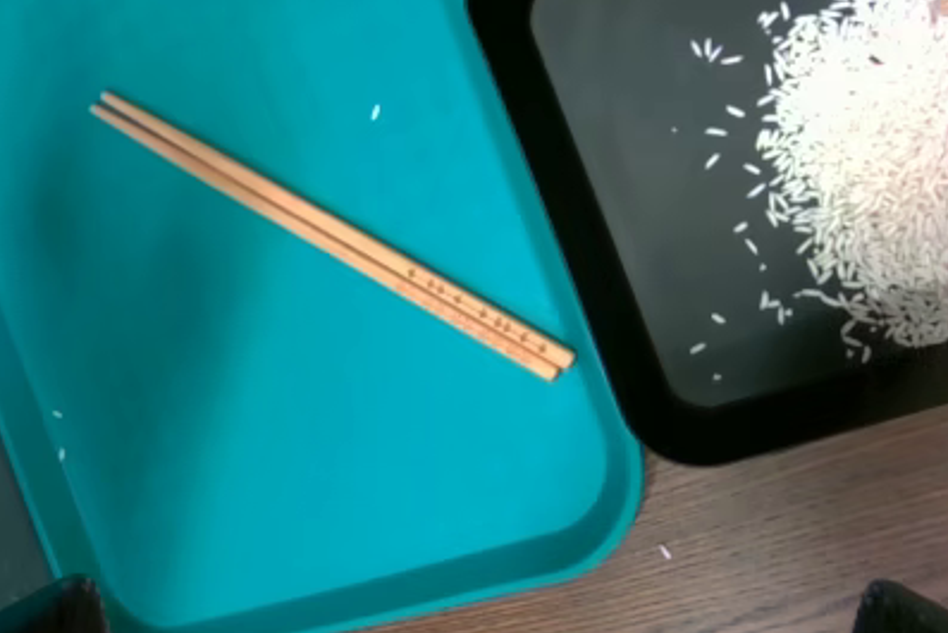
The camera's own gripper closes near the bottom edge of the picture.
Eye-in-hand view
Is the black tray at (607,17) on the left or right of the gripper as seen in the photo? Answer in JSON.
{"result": "right"}
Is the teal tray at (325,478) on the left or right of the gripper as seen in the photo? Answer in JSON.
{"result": "left"}
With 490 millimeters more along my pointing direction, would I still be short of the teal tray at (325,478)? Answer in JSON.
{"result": false}
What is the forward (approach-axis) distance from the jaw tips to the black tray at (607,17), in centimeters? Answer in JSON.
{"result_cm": 22.1}
